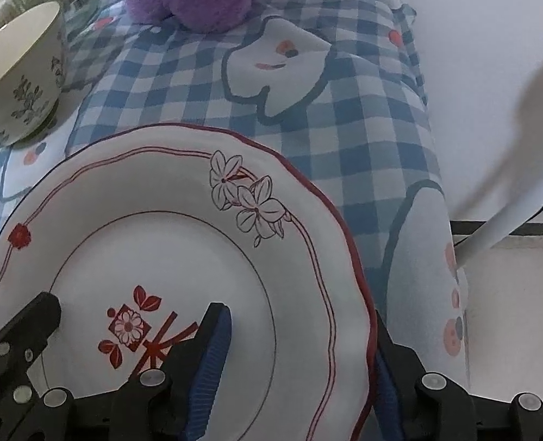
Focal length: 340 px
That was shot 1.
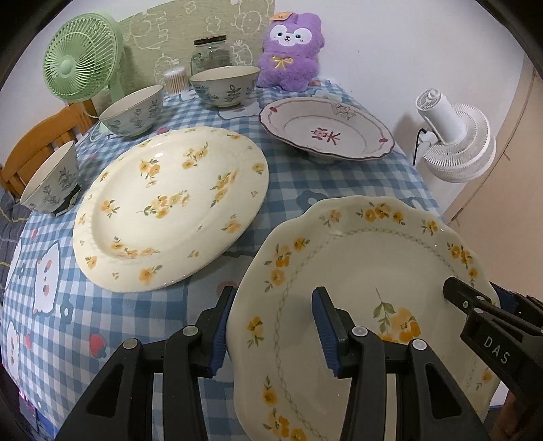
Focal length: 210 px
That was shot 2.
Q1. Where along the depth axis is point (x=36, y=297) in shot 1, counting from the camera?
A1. approx. 120 mm

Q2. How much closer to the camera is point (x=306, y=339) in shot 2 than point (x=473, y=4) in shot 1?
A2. 158 mm

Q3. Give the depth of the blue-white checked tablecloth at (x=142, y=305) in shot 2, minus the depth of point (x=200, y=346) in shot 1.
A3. 46 mm

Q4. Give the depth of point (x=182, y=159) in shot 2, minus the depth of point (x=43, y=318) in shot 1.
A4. 100 mm

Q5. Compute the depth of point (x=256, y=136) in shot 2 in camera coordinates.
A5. approx. 257 mm

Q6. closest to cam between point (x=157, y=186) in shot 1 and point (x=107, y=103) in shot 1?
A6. point (x=157, y=186) in shot 1

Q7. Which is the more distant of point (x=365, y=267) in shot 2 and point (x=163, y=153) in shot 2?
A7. point (x=163, y=153) in shot 2

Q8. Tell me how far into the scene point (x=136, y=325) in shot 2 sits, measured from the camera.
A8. approx. 128 mm

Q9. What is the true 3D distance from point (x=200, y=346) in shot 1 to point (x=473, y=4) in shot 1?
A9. approx. 418 mm

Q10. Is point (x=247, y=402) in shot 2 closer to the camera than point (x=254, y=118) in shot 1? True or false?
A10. true

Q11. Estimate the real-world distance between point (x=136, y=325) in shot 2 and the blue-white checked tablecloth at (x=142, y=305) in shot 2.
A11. approx. 17 mm

